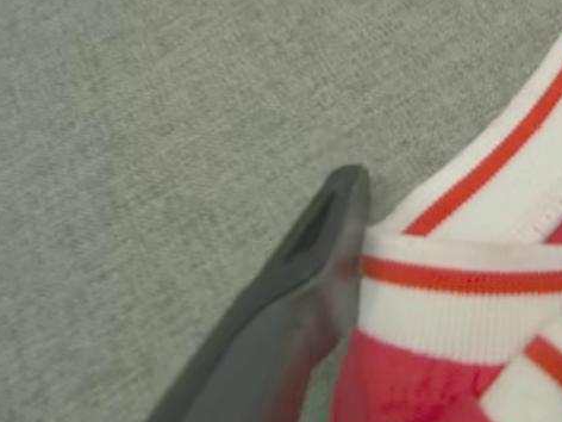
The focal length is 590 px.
The estimated depth of the spot at pixel x=326, y=419 from the camera is 9.5cm.
The estimated depth of the spot at pixel x=14, y=290 from the camera is 12.8cm.
The estimated depth of the spot at pixel x=501, y=228 from the camera is 9.0cm.
The estimated depth of the spot at pixel x=430, y=253 from the camera is 9.3cm.
The estimated depth of the spot at pixel x=172, y=342 from the camera is 11.0cm.
The estimated depth of the spot at pixel x=169, y=289 from the camera is 11.4cm.
The spot at pixel x=332, y=352 has a depth from the camera of 9.6cm.
The 3D distance between the spot at pixel x=430, y=253 and the spot at pixel x=501, y=228 comes to 1.2cm.
